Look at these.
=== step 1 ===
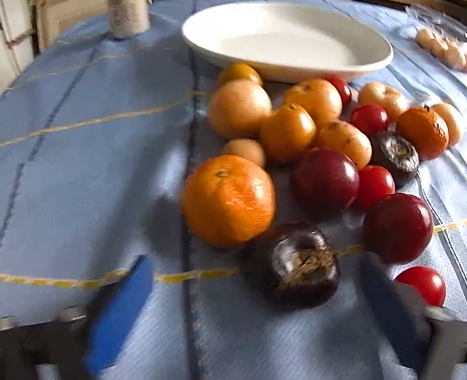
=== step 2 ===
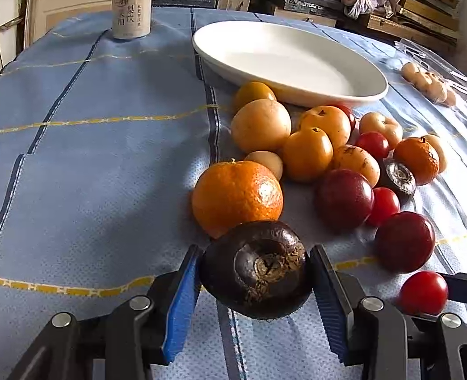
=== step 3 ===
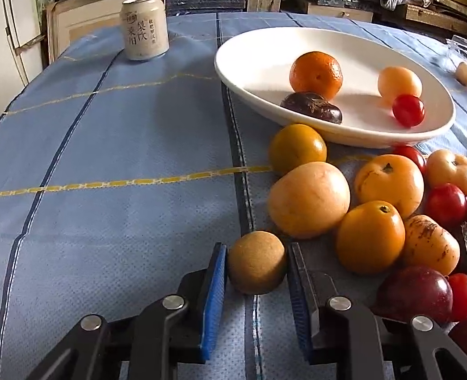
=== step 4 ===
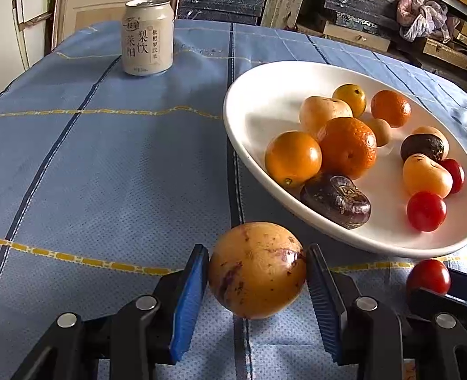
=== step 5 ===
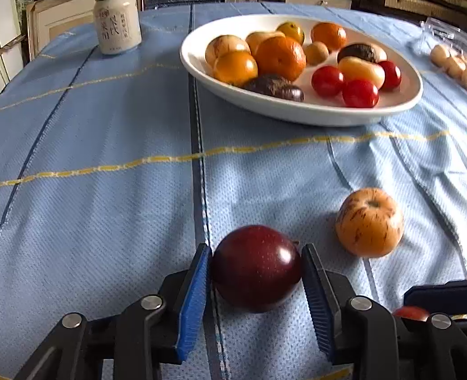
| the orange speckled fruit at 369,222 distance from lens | 0.124 meters |
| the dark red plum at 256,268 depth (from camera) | 0.105 meters |
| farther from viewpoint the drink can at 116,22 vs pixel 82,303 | the drink can at 116,22 |
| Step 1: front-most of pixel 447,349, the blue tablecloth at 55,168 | pixel 447,349 |
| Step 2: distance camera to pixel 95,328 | 0.073 meters |
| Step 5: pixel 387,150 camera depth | 0.198 meters |
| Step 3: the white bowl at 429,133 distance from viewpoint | 0.166 meters |
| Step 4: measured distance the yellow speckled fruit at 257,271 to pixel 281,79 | 0.227 meters |
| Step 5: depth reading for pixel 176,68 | 0.293 meters |
